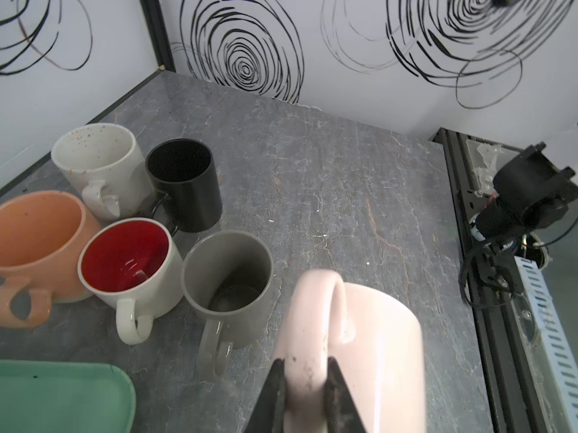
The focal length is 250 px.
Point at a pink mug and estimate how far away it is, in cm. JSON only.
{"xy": [343, 321], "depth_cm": 10.9}
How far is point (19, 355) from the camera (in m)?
0.261
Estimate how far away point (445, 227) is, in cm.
44.6
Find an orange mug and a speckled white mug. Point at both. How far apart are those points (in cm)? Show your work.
Orange mug: at (28, 240), depth ≈ 27.1 cm
Speckled white mug: at (98, 157), depth ≈ 34.9 cm
Gap across the image ≈ 10.6 cm
Depth gap = 34.9 − 27.1 = 7.8 cm
Straight-line distance = √(gap across the image² + depth gap²) = √(10.6² + 7.8²) = 13.2 cm
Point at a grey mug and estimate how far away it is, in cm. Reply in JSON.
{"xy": [227, 273], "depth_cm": 29.6}
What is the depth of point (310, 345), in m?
0.081
